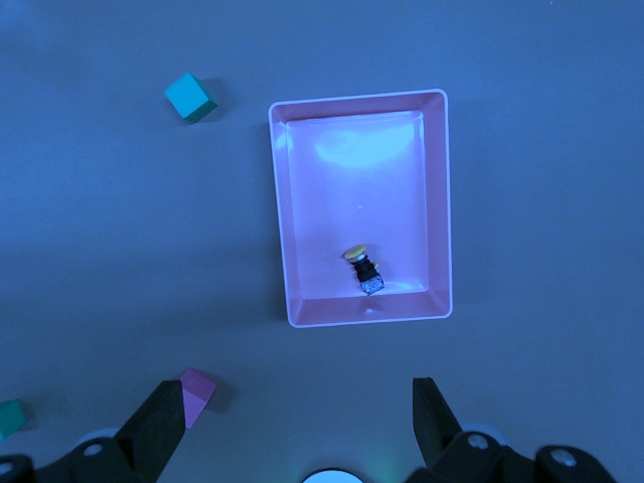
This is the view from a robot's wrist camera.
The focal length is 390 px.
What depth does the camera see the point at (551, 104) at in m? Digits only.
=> 0.603
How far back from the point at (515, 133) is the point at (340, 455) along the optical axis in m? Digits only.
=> 0.110
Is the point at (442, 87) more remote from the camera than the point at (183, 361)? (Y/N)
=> N
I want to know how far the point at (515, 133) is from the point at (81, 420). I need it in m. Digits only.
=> 0.919
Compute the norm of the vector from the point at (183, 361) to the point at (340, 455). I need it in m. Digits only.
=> 0.338
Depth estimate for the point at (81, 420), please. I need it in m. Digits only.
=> 0.723
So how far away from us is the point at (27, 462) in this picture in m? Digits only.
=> 0.100
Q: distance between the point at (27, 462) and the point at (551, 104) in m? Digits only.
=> 0.717
